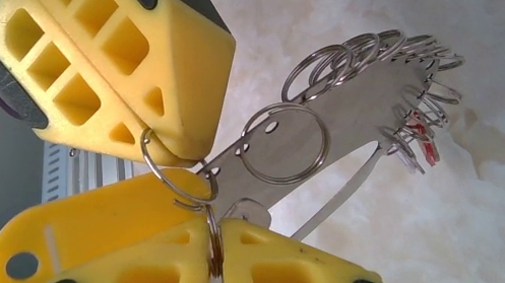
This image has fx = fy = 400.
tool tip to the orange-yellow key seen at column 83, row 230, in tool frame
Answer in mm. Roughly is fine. The fingertips need to go 29 mm left, 8 mm up and 5 mm back.
